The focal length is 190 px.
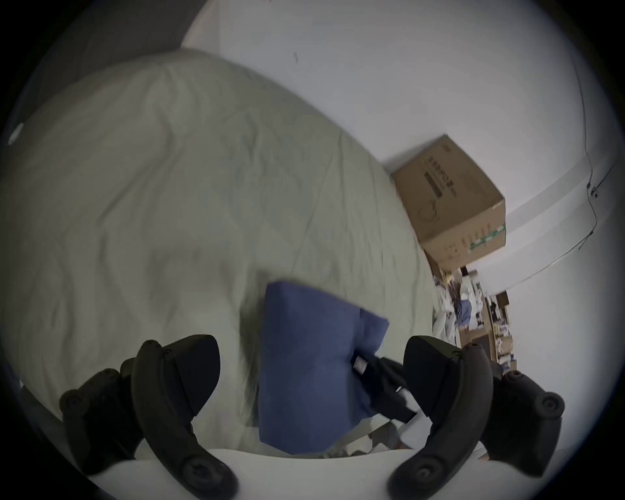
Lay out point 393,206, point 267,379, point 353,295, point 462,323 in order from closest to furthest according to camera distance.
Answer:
point 267,379 < point 353,295 < point 393,206 < point 462,323

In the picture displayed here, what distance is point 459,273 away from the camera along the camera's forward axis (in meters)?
1.250

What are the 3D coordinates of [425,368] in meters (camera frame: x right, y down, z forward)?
(0.052, 0.055, 0.064)

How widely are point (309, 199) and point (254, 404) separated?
1.092 feet

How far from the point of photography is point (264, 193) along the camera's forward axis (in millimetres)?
278

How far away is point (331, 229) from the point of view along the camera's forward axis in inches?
13.83

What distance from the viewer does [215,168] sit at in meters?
0.232

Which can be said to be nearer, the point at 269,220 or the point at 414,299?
the point at 269,220

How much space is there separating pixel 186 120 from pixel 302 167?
263 mm

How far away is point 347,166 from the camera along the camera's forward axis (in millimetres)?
574

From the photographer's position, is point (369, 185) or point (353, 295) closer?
point (353, 295)

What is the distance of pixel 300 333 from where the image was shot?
0.187m

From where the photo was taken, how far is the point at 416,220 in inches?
34.57

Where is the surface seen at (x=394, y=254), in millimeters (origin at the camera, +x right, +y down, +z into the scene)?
(238, 9, 509)

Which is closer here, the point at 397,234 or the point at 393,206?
the point at 397,234

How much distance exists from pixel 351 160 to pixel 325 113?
17.72 inches

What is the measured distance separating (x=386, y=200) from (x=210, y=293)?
0.716 meters

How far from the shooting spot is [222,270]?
18.8 centimetres

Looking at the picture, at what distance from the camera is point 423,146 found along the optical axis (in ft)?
3.095

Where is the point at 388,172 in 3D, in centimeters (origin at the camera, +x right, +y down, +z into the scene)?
(51.2, -53.0, 111.2)

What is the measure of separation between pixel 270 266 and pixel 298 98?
33.73 inches

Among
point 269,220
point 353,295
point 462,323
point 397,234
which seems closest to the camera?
point 269,220

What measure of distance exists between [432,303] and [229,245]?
2.393 ft
